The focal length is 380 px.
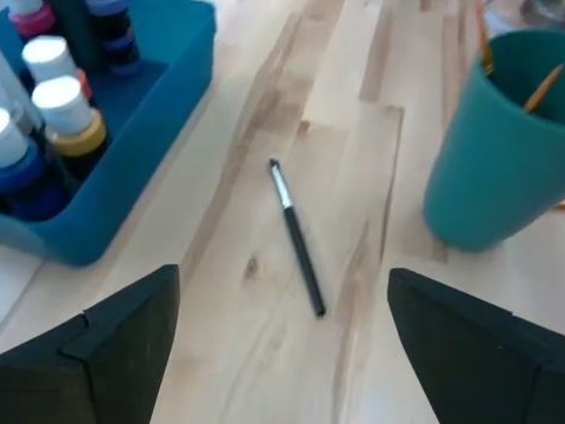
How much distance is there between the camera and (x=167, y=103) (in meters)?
0.287

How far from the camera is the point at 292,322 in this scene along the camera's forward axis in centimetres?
24.0

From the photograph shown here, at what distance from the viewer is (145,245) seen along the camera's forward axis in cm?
26.5

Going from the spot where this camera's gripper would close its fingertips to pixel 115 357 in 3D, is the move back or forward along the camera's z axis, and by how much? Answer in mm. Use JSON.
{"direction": "back", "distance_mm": 44}

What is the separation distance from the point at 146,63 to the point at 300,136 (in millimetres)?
187

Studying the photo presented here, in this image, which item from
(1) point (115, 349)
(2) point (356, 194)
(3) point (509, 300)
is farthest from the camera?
(2) point (356, 194)

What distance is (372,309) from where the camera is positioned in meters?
0.248

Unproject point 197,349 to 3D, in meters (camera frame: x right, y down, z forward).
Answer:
(-0.052, 0.083, 0.226)

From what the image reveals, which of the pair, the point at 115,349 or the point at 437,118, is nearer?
the point at 115,349

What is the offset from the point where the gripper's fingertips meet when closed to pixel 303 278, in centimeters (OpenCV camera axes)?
(1.3, 2.4, 14.8)

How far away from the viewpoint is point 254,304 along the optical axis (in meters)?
0.245

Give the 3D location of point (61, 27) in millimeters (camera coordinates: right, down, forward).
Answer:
(-196, -163, 321)

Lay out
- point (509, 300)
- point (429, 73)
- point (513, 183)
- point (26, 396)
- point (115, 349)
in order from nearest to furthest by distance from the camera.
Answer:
point (26, 396) < point (115, 349) < point (513, 183) < point (509, 300) < point (429, 73)

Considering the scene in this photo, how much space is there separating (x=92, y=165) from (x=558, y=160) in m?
0.254

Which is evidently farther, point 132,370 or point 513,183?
point 513,183

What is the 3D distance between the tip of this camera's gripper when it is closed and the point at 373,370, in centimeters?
14.7

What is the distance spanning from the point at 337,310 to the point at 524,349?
0.610 feet

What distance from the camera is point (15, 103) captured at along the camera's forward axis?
0.753 feet

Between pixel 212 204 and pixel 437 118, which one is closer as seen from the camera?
pixel 212 204

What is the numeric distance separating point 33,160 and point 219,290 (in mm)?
137

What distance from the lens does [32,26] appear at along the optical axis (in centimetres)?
29.6

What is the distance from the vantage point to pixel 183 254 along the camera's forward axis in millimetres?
263

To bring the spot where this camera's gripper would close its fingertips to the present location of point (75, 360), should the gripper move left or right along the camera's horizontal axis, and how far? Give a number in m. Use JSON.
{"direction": "left", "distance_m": 0.032}

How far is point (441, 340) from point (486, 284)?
0.206m

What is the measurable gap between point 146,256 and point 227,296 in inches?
2.58

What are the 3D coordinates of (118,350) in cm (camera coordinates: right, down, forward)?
(-3.0, 2.5, 6.7)

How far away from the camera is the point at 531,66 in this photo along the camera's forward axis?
229 millimetres
